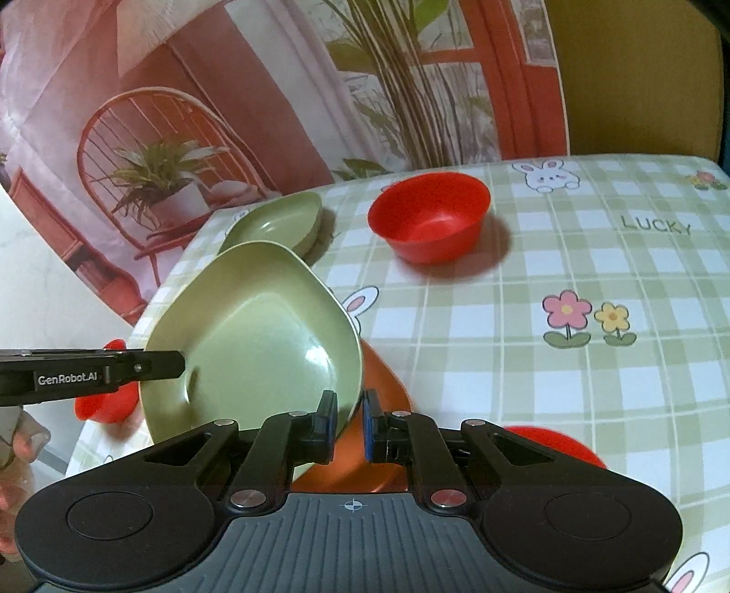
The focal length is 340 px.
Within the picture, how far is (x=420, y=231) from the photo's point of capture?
344 millimetres

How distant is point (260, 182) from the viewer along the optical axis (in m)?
0.583

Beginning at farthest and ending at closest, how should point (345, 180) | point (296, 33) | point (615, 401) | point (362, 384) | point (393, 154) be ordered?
point (345, 180) > point (393, 154) > point (296, 33) > point (615, 401) > point (362, 384)

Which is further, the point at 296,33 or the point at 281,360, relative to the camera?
the point at 296,33

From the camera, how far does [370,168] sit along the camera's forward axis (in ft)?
1.716

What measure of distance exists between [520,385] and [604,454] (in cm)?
7.9

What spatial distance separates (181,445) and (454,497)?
64mm

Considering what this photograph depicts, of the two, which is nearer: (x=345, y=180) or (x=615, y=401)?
(x=615, y=401)

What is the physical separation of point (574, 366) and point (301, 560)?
230 millimetres

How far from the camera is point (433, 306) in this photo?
0.284 m

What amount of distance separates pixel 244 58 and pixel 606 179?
19.89 inches

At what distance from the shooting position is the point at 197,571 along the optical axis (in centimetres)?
3.6

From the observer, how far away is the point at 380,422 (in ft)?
0.325

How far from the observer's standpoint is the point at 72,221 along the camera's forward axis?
62.6cm

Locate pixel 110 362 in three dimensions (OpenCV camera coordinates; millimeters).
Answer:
(-123, 23, 143)

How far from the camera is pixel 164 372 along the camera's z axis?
0.585 ft

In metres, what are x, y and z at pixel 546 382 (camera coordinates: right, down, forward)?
(0.135, 0.044, 0.204)

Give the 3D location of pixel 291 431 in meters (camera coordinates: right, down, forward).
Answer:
(-0.016, 0.030, 0.087)

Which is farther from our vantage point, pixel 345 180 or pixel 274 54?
pixel 345 180

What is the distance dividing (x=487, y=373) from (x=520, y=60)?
39.4 cm

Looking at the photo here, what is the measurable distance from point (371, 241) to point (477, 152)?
0.242 metres

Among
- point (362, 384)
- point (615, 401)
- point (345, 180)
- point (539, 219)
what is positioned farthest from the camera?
point (345, 180)

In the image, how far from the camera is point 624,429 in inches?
6.23
